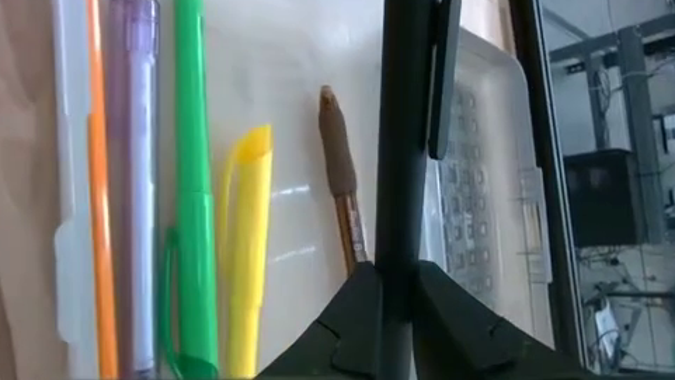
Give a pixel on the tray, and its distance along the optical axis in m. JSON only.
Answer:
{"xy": [293, 126], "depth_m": 0.192}

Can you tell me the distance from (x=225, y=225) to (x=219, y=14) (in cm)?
7.9

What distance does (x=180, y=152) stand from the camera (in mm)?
148

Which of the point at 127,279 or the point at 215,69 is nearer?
the point at 127,279

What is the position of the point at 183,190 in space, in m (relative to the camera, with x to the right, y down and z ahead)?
(-0.048, 0.000, 0.146)

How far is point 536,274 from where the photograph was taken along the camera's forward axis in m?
0.291

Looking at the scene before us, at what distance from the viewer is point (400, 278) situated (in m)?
0.095

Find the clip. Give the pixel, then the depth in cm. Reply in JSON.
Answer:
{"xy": [444, 73], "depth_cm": 8.6}

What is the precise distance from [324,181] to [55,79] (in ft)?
0.340

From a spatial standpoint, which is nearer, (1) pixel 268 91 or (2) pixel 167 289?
(2) pixel 167 289

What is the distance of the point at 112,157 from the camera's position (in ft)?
0.458

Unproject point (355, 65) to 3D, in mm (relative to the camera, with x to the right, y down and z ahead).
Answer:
(9, -61, 224)

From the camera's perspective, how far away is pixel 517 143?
0.309 m

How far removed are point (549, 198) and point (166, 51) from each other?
0.963 feet

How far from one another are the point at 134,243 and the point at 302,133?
8.3 centimetres

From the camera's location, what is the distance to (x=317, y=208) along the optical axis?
194mm

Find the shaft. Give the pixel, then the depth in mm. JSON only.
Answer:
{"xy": [396, 262], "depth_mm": 95}

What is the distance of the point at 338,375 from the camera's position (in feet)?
0.188

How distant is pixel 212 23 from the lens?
17.2 centimetres

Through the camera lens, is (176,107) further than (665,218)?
No

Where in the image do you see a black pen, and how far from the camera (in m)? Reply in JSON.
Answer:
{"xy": [403, 114], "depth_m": 0.088}
